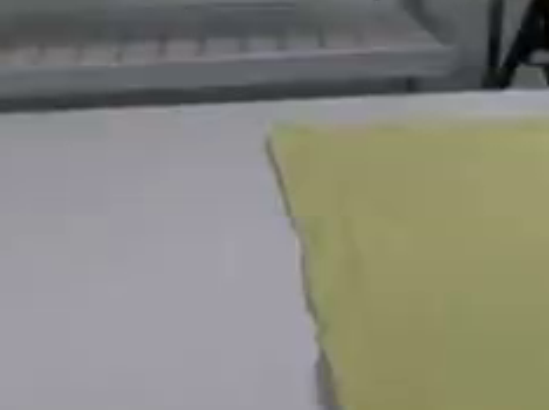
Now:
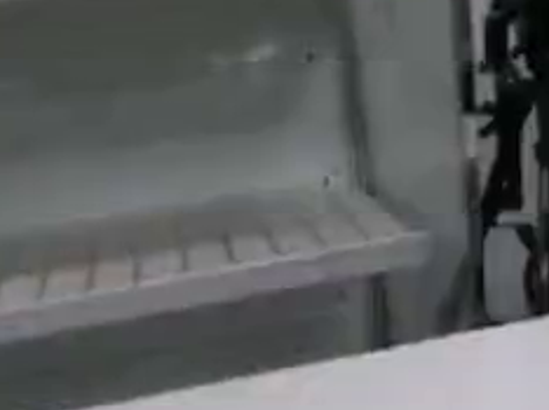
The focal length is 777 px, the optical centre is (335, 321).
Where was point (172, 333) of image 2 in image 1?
hidden
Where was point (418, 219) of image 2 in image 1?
[449, 35]
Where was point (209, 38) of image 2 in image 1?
out of view
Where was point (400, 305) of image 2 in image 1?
hidden
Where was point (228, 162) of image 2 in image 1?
out of view
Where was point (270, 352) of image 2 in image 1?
hidden
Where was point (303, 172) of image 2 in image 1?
out of view
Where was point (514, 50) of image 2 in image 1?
out of view
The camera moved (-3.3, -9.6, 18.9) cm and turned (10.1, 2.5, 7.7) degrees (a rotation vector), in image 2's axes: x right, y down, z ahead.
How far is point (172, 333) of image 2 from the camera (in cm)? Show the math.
Match in image 1: hidden, so can't triangulate
Depth by eye ≈ 127.0 cm
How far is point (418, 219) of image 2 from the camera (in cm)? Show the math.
Match in image 1: (449, 35)
Lens distortion: small
Corrected for the turn = (449, 35) rotated by (-10.1, -2.5, -7.7) degrees = (382, 173)
Disparity in y = 173 - 219 = -46 px
Pixels from centre = 173 - 321 = -148 px
Depth = (focal length * move down - pixels from centre * move ahead) / disparity = (777 * (-9.6) - (-148) * 18.9) / (-46) = (-7459.2 - (-2797.2)) / (-46) = -4662 / (-46) = 101.3 cm
